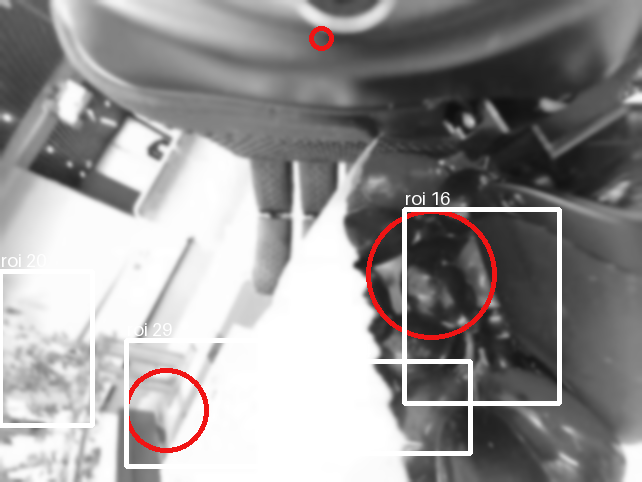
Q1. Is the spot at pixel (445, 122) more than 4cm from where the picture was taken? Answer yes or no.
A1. Yes.

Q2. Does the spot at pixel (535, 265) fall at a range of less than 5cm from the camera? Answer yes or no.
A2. No.

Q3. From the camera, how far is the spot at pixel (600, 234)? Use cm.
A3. ~5.2cm.

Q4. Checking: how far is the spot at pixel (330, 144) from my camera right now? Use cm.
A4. ~7.4cm.

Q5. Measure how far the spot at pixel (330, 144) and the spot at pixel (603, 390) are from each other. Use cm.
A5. ~8.3cm.

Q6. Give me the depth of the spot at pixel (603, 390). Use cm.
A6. ~6.7cm.

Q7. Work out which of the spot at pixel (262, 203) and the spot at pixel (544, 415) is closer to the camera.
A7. The spot at pixel (544, 415).

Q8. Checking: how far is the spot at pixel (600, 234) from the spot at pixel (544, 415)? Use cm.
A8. ~4.4cm.

